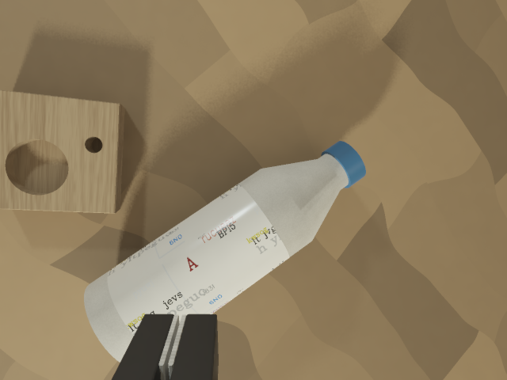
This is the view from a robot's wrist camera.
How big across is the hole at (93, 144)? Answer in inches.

0.4

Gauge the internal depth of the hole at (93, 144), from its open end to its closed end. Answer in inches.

0.6

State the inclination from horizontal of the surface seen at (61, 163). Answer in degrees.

0

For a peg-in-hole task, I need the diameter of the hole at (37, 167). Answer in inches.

1.3

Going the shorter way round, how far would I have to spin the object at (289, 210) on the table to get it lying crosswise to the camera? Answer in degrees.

33

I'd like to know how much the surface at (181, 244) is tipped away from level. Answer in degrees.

50

